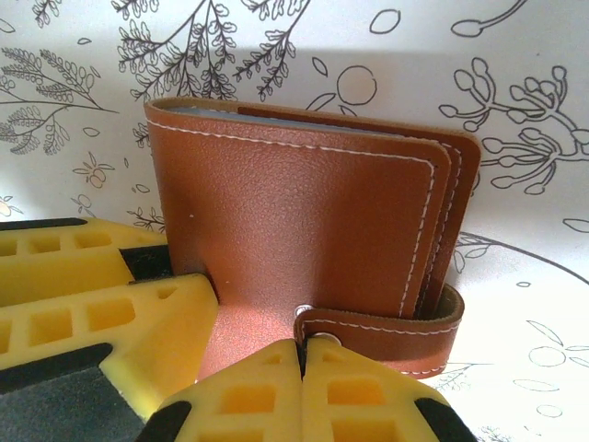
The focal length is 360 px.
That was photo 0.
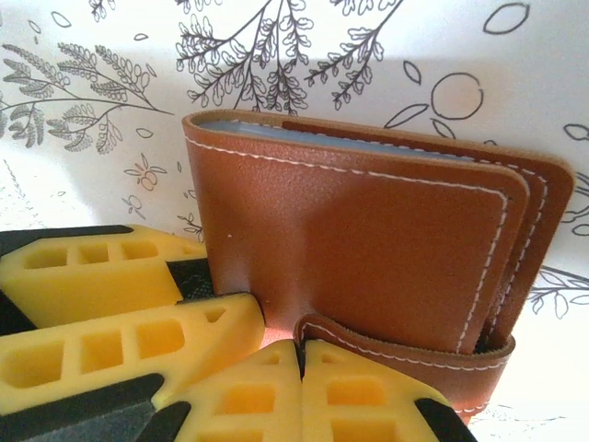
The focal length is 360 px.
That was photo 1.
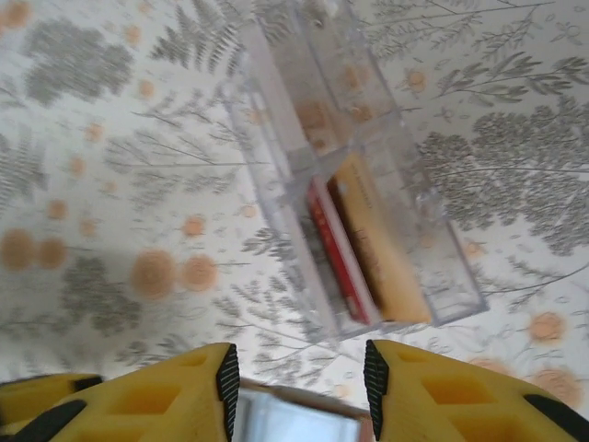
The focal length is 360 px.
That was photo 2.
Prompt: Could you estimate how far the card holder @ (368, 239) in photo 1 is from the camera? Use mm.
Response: 72

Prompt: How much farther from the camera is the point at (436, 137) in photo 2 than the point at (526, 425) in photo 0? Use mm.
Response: 146

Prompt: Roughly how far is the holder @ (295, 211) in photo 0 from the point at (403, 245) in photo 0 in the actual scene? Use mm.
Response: 25

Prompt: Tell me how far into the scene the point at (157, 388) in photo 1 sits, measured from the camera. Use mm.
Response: 69

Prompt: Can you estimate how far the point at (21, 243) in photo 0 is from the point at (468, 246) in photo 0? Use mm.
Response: 124

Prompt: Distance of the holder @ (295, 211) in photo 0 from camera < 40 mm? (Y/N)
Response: N

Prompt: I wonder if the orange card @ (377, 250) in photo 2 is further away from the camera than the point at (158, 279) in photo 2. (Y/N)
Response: N

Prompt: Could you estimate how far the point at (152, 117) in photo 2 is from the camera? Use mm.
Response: 312

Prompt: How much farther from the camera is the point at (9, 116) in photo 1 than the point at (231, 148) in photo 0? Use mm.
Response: 58

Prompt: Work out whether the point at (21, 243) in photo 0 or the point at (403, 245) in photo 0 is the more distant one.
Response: point at (21, 243) in photo 0

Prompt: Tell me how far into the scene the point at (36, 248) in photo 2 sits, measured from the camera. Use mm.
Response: 326

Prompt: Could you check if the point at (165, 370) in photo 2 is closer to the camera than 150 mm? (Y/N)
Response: Y

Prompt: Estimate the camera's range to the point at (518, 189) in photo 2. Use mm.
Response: 244

